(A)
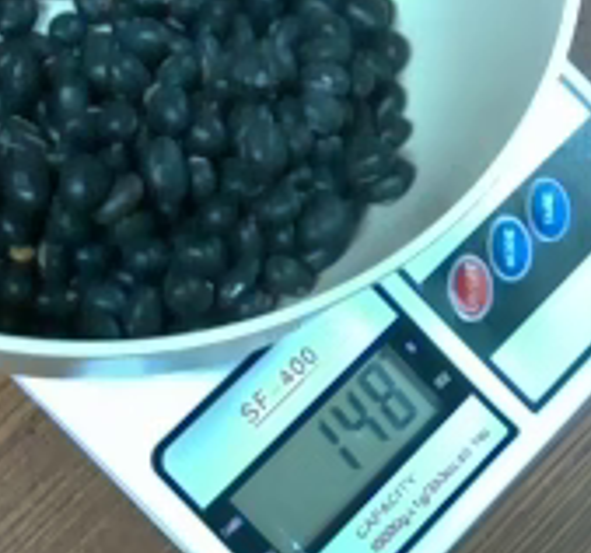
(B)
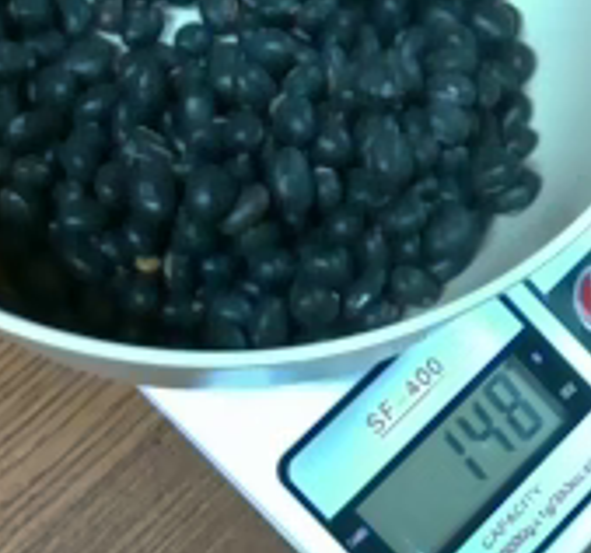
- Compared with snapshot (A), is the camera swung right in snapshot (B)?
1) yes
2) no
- 2
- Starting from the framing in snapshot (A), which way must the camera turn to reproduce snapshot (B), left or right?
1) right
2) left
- 2
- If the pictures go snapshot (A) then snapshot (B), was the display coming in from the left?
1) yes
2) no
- 1
